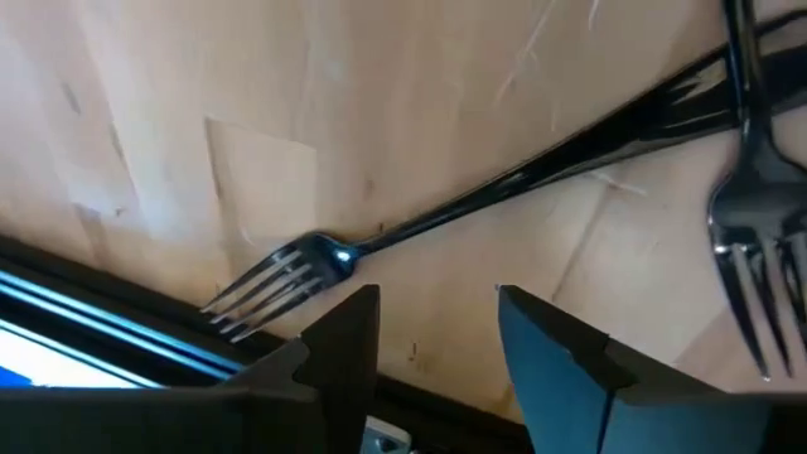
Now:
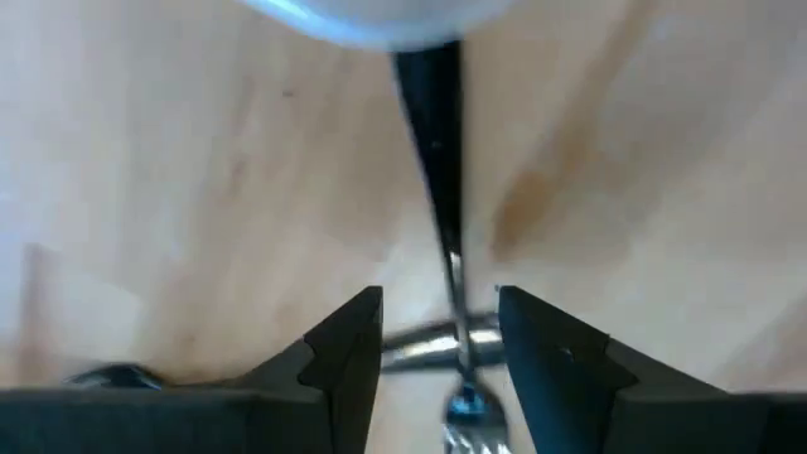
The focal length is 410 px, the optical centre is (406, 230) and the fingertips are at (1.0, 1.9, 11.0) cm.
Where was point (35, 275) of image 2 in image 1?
[214, 152]
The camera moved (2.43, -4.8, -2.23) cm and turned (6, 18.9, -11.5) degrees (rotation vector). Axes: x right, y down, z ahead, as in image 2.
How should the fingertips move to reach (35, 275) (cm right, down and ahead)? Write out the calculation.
In image 1: (214, 152)
Lens distortion: small
Corrected for the turn = (214, 152) rotated by (-6, -18.9, 11.5) degrees = (41, 122)
Shift in y = 122 - 275 = -153 px
Pixels from centre = 122 - 230 = -108 px
Depth = (focal length * move down - pixels from centre * move ahead) / shift = (410 * (-4.8) - (-108) * (-2.23)) / (-153) = (-1968 - 240.84) / (-153) = -2208.84 / (-153) = 14.4 cm
Right of the camera ~ -13.2 cm
Down from the camera ~ 1.6 cm
Offset = (right, down, depth) - fingertips = (-13.2, 1.6, 14.4) - (1.0, 1.9, 11.0) = (-14.2, -0.3, 3.4) cm
Would closing now pinch that exact spot? no
